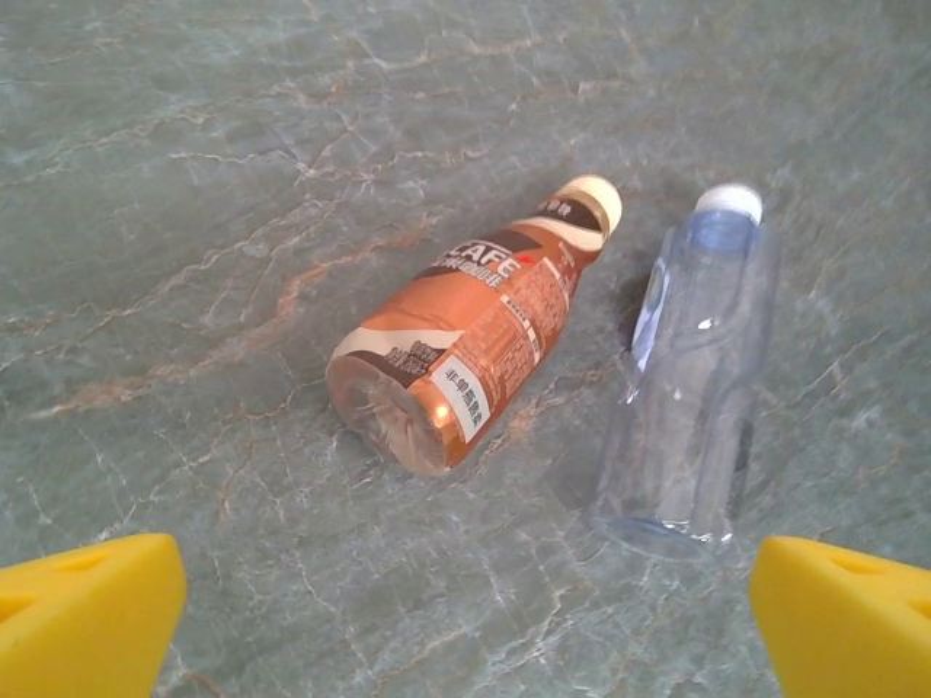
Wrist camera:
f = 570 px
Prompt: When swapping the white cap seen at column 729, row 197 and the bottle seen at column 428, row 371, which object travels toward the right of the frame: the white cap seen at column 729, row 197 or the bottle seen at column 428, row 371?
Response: The bottle

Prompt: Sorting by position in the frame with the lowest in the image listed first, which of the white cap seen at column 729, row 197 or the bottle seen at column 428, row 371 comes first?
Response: The bottle

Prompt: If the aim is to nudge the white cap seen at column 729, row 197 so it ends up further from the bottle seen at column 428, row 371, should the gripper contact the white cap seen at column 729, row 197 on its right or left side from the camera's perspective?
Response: Left

